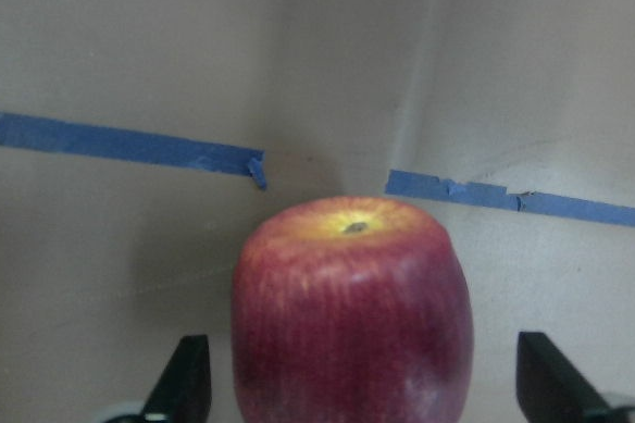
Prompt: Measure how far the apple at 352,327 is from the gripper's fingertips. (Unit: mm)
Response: Distance is 33 mm.

